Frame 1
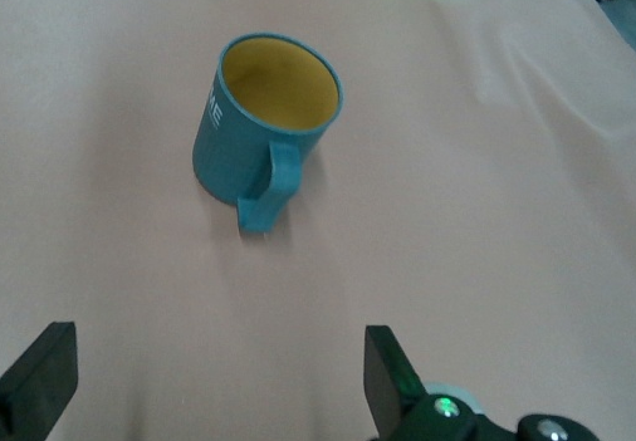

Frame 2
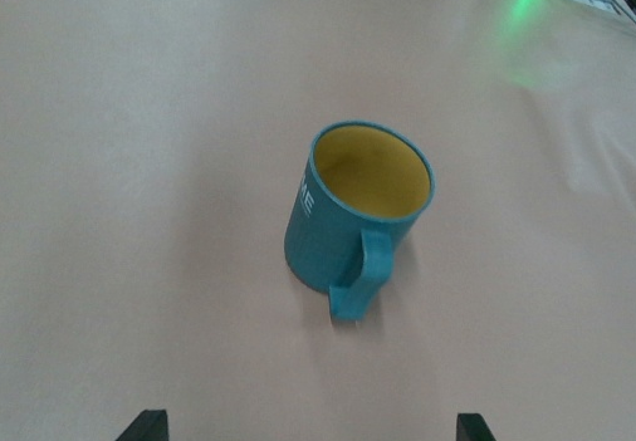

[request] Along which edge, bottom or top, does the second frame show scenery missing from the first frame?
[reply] top
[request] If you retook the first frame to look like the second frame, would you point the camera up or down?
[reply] up
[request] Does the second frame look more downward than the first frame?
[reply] no
